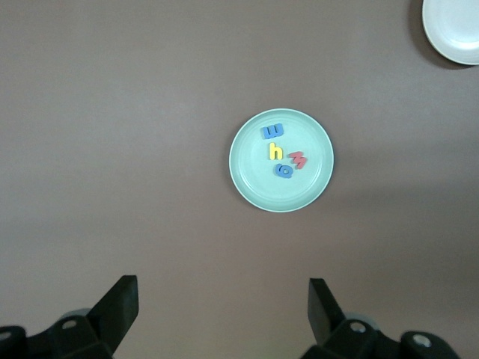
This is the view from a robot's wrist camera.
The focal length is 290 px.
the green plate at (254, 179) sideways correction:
36 millimetres right
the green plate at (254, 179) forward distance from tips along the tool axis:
424 millimetres
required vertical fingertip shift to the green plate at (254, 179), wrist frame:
31 millimetres up
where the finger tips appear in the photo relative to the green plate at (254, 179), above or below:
below
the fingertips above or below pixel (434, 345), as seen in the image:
above
